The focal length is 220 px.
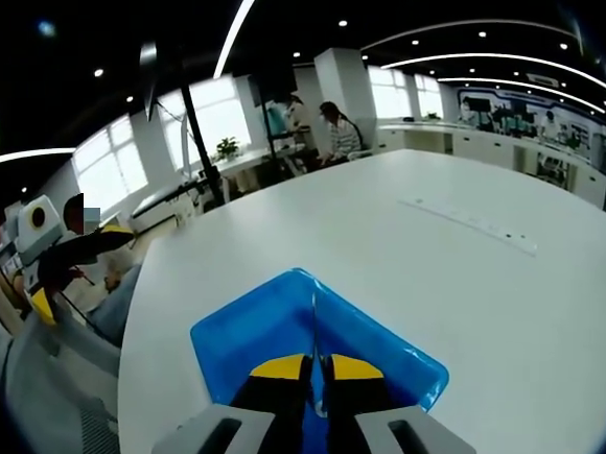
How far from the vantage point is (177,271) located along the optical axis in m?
0.37

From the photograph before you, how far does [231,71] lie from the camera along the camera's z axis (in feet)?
11.07

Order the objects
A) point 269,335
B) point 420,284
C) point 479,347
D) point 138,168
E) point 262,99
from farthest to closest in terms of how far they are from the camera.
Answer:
point 138,168 > point 262,99 > point 420,284 > point 269,335 > point 479,347

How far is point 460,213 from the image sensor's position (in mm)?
332

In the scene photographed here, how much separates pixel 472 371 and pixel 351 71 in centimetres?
424.9

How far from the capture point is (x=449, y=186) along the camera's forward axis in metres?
0.46

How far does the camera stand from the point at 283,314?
0.21m

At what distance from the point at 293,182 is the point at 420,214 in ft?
1.55

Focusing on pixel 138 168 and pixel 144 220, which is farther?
pixel 144 220

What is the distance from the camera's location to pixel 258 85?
4.932 feet

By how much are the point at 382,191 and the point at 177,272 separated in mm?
478

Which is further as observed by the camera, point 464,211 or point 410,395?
point 464,211

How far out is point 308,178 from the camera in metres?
0.73

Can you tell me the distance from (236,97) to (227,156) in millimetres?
1822

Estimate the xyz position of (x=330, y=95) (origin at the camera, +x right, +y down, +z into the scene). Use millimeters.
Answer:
(463, -2419, 3487)

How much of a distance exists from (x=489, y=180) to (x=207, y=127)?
14.004ft

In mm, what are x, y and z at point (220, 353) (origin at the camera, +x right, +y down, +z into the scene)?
(-75, 110, 163)

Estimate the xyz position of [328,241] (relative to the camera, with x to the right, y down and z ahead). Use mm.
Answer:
(40, 23, 344)

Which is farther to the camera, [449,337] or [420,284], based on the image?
[420,284]

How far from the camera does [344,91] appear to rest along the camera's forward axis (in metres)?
3.21

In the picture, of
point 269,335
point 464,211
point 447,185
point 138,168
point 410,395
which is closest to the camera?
point 410,395

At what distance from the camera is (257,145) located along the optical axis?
4118mm

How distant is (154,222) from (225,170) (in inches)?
108.40
